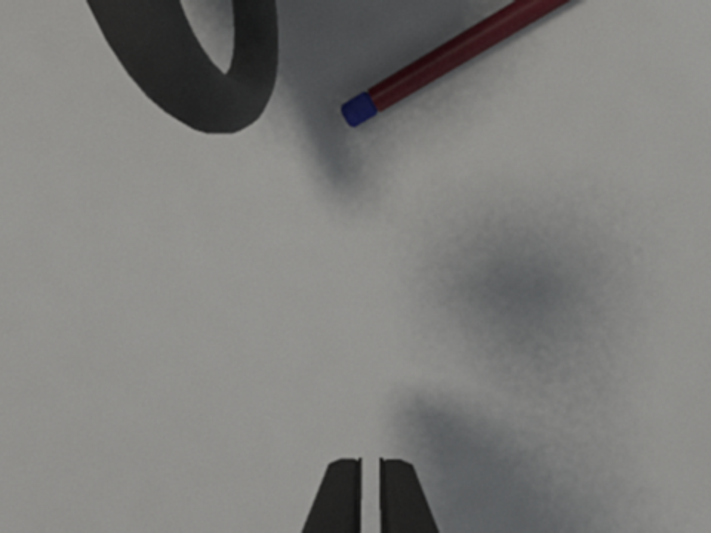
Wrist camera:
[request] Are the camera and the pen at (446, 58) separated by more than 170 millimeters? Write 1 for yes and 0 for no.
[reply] 0
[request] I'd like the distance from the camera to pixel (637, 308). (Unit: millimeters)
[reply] 164 millimeters
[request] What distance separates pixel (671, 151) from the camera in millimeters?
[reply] 147 millimeters
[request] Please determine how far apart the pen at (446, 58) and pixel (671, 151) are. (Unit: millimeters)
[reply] 71 millimeters
